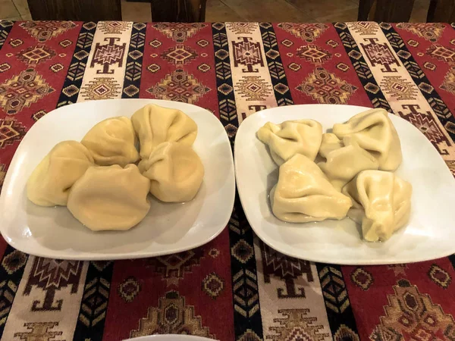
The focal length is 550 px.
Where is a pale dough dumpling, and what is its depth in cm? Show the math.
Location: (110, 198)
Endpoints: (67, 204), (148, 192)
Apparent size = √((148 − 67)² + (204 − 192)²) = 82 px
Real size ≈ 8.5 cm
Depth = focal length × real size / apparent size = 550 × 8.5 / 82 = 57.0 cm
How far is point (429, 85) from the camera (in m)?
0.802
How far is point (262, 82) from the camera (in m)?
0.792
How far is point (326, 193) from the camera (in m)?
0.592
